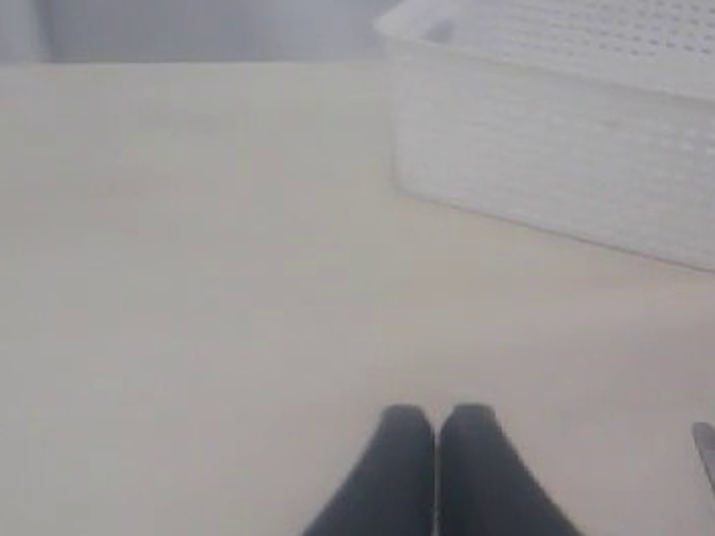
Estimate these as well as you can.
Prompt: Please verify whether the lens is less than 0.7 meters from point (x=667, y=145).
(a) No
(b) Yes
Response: b

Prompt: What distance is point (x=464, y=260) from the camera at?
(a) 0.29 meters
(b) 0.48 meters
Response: b

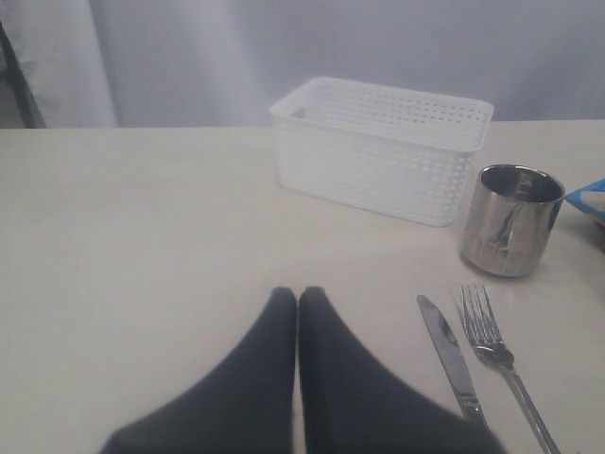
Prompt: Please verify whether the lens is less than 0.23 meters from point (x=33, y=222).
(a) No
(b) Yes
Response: a

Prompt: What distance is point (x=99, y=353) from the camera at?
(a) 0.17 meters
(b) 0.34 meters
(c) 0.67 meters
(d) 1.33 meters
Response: b

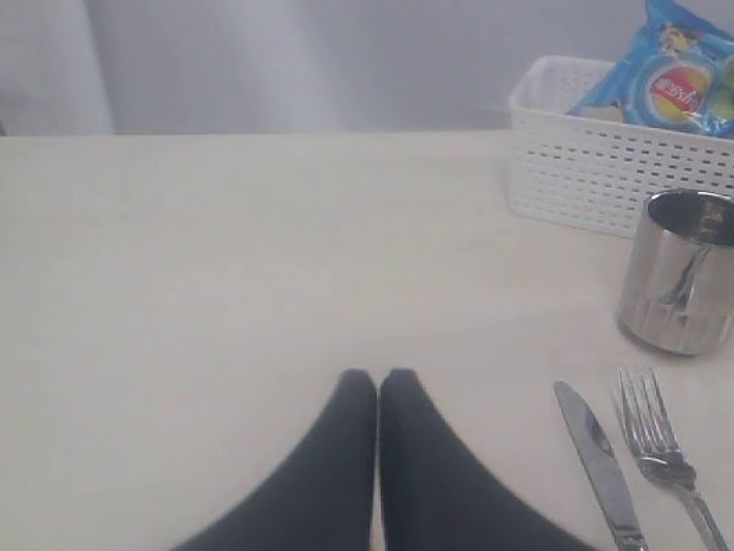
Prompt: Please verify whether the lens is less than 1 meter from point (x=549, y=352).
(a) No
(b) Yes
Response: b

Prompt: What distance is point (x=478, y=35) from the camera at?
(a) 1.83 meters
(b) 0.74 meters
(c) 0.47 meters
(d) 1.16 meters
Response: b

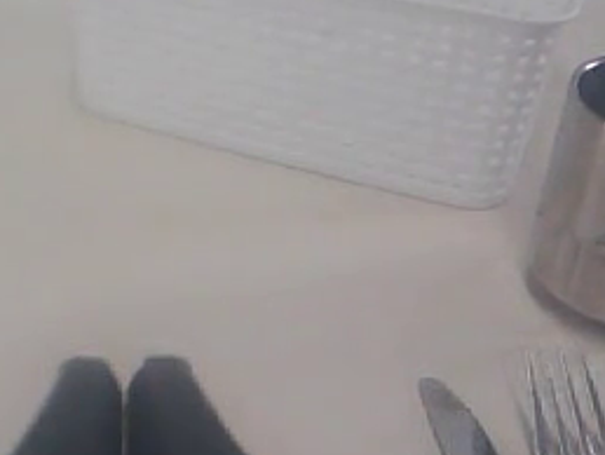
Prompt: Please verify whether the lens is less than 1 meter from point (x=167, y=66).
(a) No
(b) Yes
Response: b

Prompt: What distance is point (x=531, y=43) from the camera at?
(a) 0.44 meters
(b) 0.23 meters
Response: a

